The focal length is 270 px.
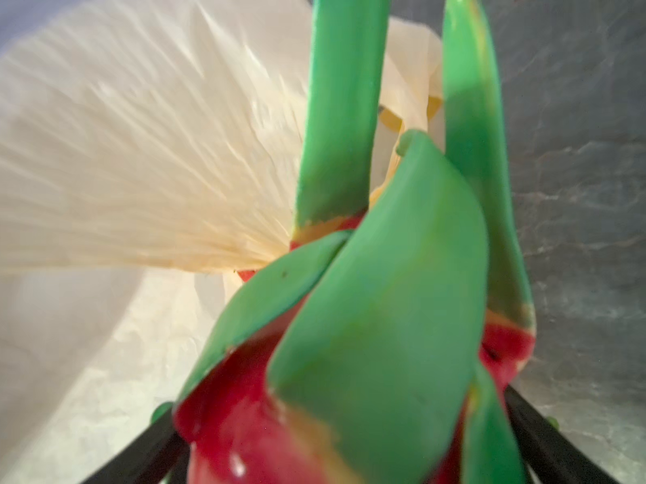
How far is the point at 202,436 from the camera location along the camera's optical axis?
0.063 metres

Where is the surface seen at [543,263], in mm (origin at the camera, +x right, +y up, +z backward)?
(113, -10, -130)

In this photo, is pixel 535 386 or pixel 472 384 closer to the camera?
pixel 472 384

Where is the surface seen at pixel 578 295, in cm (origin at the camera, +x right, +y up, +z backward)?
(12.2, -2.4, -12.0)

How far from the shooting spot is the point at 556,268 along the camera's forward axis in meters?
0.126

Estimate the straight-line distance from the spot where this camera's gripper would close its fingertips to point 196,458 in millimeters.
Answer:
48

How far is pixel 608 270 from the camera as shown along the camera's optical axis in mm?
111

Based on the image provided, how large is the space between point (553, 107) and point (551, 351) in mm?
114

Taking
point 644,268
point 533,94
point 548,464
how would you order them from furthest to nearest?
1. point 533,94
2. point 644,268
3. point 548,464

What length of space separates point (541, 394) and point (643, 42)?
0.157m

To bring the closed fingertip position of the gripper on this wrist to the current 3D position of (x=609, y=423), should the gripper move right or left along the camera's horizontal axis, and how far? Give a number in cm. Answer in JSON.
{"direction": "right", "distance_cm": 12.1}

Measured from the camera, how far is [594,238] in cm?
11.4

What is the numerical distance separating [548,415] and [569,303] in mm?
56

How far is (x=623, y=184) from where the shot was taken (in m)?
0.106

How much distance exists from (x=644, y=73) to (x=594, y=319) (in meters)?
0.101

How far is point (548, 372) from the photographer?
130mm

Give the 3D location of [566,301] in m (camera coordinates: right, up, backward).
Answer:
(0.119, -0.027, -0.123)

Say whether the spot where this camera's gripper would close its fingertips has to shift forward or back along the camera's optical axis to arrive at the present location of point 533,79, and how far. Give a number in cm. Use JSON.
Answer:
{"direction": "forward", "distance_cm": 3.4}

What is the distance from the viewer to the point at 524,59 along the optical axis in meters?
0.132

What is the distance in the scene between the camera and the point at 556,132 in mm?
123

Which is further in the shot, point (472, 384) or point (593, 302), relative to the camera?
point (593, 302)

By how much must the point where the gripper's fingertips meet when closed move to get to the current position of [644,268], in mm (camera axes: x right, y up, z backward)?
(127, 37, -7)

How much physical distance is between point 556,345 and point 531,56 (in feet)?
0.458

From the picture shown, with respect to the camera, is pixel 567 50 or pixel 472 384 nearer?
pixel 472 384

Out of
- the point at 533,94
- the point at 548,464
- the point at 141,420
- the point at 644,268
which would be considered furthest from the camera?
the point at 141,420

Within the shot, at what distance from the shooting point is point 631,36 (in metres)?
0.101
